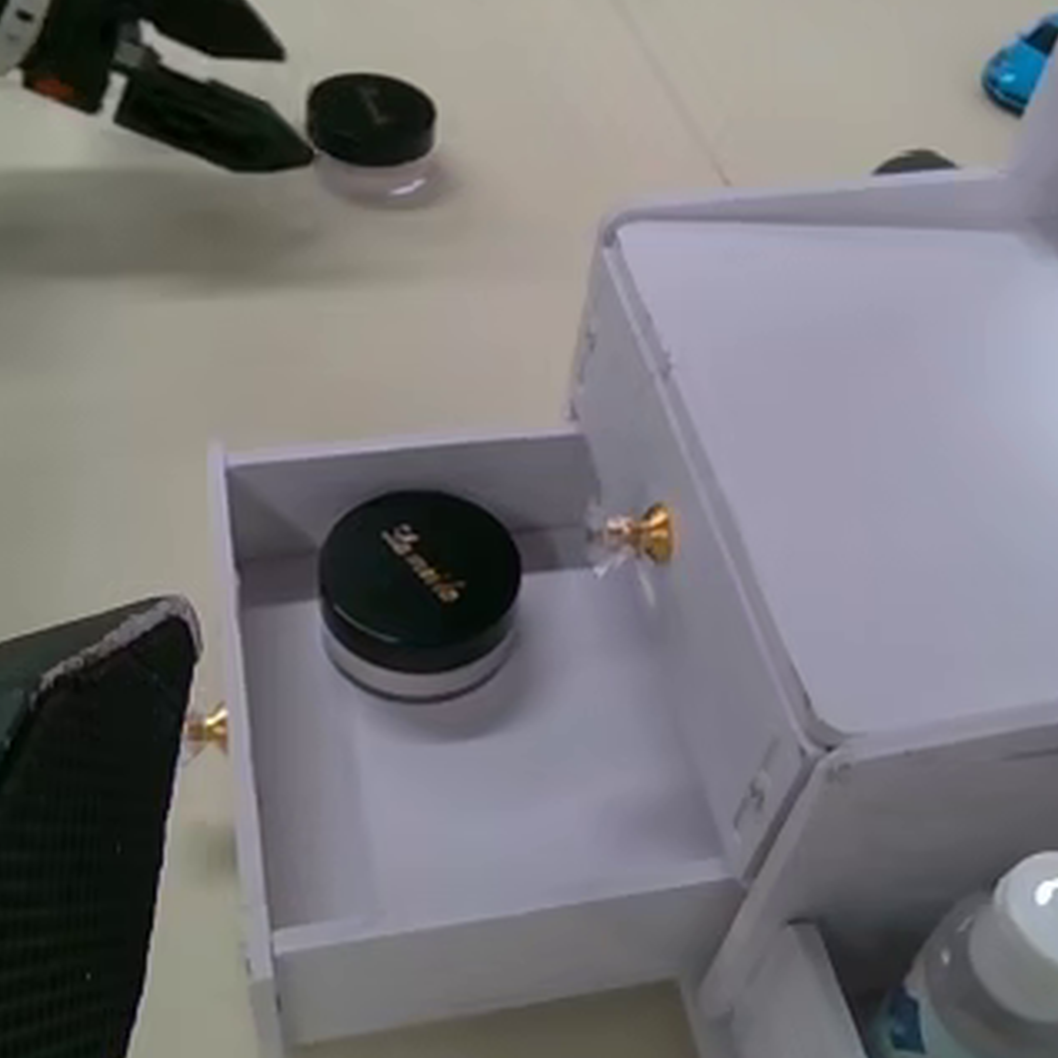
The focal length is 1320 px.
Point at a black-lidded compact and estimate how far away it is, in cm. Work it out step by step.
Location: (418, 569)
Edges: (418, 492), (418, 699)
Size in pixels = 699 - 492 = 207 px
Actual size ~ 5.5 cm
Depth = focal length * actual size / size in pixels = 1320 * 5.5 / 207 = 35.1 cm
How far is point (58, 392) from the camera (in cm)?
42.1
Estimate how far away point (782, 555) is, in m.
0.252
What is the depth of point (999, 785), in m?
0.238
